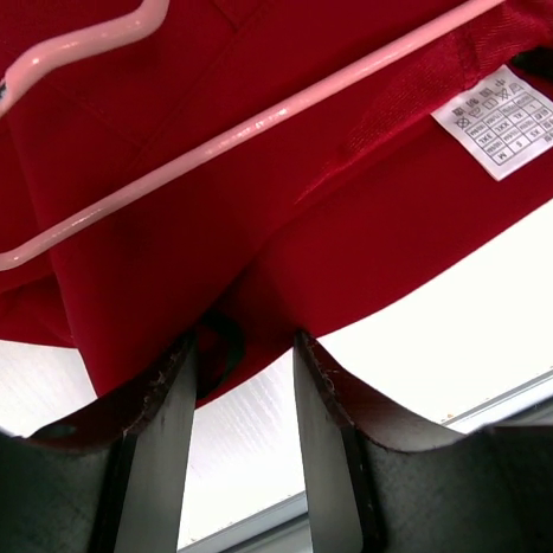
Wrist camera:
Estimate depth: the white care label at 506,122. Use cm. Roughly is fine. Close to 14 centimetres.
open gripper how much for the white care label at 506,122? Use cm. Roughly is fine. It measures about 3 centimetres.
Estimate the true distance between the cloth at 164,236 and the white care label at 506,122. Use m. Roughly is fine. Roughly 0.11 metres in a straight line.
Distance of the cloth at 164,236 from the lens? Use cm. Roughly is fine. Looks like 14 centimetres.
